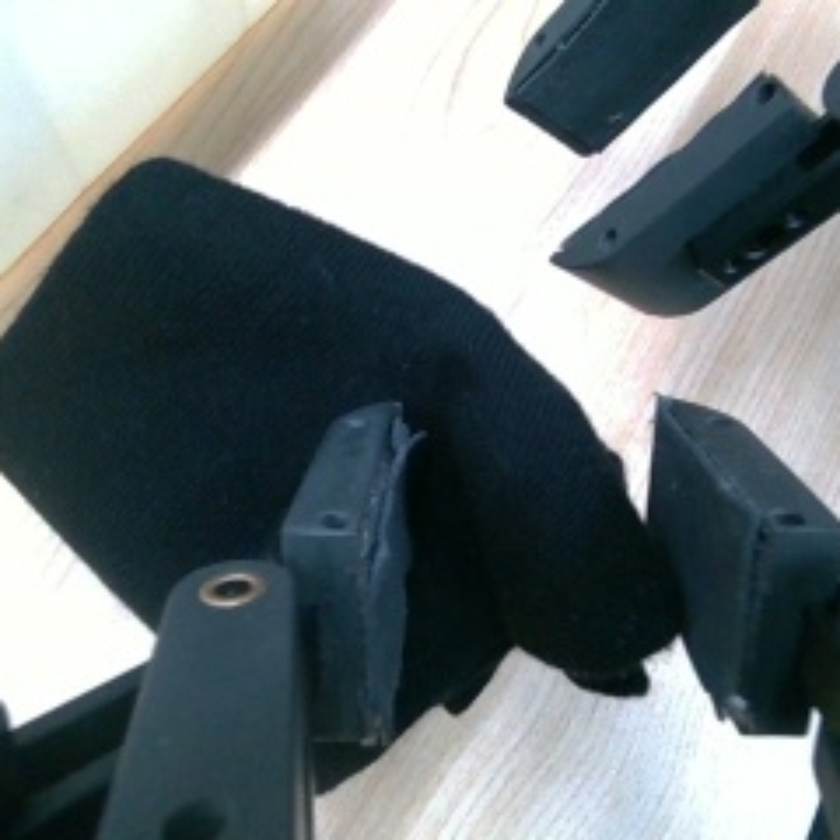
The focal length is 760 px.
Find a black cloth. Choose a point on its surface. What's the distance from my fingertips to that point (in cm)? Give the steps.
Where the fingertips would meet: pixel (516, 470), depth ≈ 11.4 cm
Black cloth: pixel (218, 323), depth ≈ 9.6 cm
Ahead = object depth − fingertip depth = 9.6 − 11.4 = -1.8 cm
Right of the fingertips ≈ -3.9 cm
Down from the fingertips ≈ -2.0 cm
Distance = √(ahead² + right² + down²) = √((-1.8)² + (-3.9)² + (-2.0)²) = 4.7 cm
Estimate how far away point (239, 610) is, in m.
0.062
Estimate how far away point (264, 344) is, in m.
0.097
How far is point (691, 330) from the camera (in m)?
0.173
